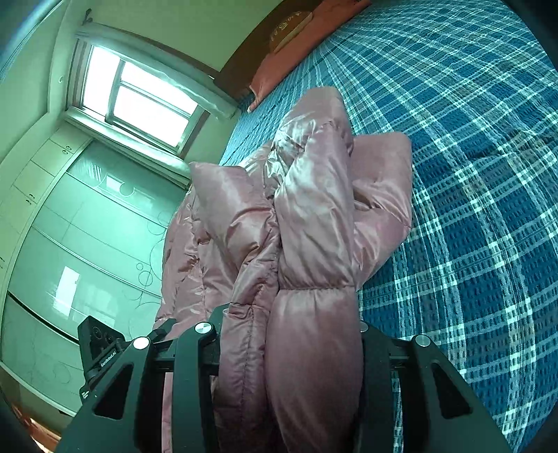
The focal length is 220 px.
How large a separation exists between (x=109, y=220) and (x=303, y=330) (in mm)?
2402

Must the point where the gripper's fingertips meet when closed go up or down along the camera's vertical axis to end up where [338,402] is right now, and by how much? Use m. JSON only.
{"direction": "down", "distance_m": 0.023}

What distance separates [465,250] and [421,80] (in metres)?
0.19

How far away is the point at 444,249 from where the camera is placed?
0.312 feet

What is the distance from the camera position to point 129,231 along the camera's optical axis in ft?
5.93

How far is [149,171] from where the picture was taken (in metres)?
2.16

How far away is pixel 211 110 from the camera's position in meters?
1.48

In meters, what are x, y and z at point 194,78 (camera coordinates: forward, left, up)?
(1.282, 0.696, 1.242)

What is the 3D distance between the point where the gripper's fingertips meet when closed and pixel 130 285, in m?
2.14

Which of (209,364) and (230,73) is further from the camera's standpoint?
(230,73)

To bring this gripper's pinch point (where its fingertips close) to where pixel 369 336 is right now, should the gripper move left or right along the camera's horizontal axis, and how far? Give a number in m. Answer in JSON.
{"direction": "right", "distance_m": 0.033}

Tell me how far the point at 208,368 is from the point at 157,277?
7.176ft

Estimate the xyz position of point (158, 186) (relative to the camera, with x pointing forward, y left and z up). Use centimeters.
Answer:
(218.8, 145.3, 56.3)

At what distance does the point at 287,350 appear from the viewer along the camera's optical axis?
0.08 metres

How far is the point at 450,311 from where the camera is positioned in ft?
0.26

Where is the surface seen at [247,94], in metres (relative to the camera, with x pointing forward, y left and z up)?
(1.439, 0.279, 1.114)

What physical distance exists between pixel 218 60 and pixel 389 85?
1.76 metres

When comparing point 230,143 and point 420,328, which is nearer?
point 420,328

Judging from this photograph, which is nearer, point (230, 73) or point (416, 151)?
point (416, 151)

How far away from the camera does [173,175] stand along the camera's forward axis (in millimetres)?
2136

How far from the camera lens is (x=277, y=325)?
0.08 m

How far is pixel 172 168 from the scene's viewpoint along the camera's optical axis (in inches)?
81.00

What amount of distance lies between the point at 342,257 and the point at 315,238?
0.01m

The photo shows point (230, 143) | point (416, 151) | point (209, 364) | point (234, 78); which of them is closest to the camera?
point (209, 364)

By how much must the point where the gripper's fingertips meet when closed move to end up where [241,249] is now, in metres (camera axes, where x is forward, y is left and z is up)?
(-0.019, 0.022, 0.029)

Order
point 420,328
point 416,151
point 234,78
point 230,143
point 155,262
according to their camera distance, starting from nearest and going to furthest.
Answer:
point 420,328, point 416,151, point 230,143, point 234,78, point 155,262

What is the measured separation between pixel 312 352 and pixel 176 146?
261.7 cm
